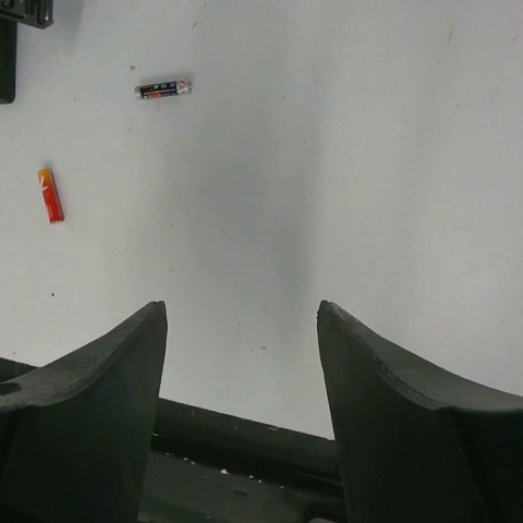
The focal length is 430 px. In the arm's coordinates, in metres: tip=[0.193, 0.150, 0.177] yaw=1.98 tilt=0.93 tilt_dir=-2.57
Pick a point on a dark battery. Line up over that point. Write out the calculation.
Dark battery: pixel (163, 89)
Spot straight below the gripper: (293, 293)
Gap right in the image ~ -0.091 m
Gap up in the image ~ 0.150 m
Image right, in the arm's axes = (cos(yaw), sin(yaw)) = (cos(1.98), sin(1.98)) = (-0.398, 0.917)
Image up, in the arm's axes = (-sin(yaw), cos(yaw)) = (-0.917, -0.398)
Move = gap right * image right + gap up * image up = -0.091 * (-0.398, 0.917) + 0.150 * (-0.917, -0.398) = (-0.101, -0.143) m
Goal = tip + move = (0.193, 0.150) + (-0.101, -0.143) = (0.092, 0.007) m
Length of the move = sqrt((-0.101)**2 + (-0.143)**2) = 0.175 m
Lined up before moving (within 0.02 m)? 0.175 >= 0.02, so no
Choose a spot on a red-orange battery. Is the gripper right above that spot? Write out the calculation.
Red-orange battery: pixel (51, 195)
Spot straight below the gripper: (293, 293)
Gap right in the image ~ -0.187 m
Gap up in the image ~ 0.078 m
Image right, in the arm's axes = (cos(yaw), sin(yaw)) = (cos(1.98), sin(1.98)) = (-0.398, 0.917)
Image up, in the arm's axes = (-sin(yaw), cos(yaw)) = (-0.917, -0.398)
Move = gap right * image right + gap up * image up = -0.187 * (-0.398, 0.917) + 0.078 * (-0.917, -0.398) = (0.003, -0.203) m
Goal = tip + move = (0.193, 0.150) + (0.003, -0.203) = (0.196, -0.053) m
Length of the move = sqrt(0.003**2 + (-0.203)**2) = 0.203 m
Lined up (within 0.02 m)? 0.203 >= 0.02, so no
